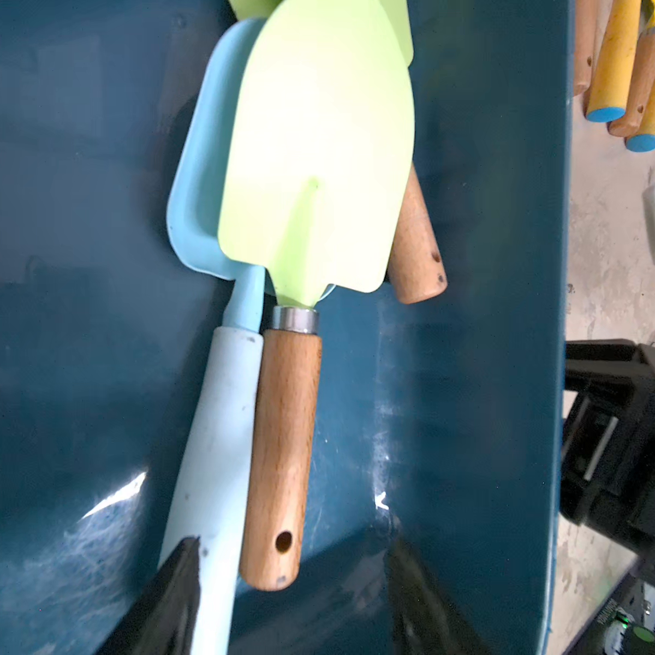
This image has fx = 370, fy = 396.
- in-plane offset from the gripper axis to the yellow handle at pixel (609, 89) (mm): 249 right, then 109 up
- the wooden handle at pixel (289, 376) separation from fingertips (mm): 46
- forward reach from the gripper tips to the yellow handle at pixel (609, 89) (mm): 276
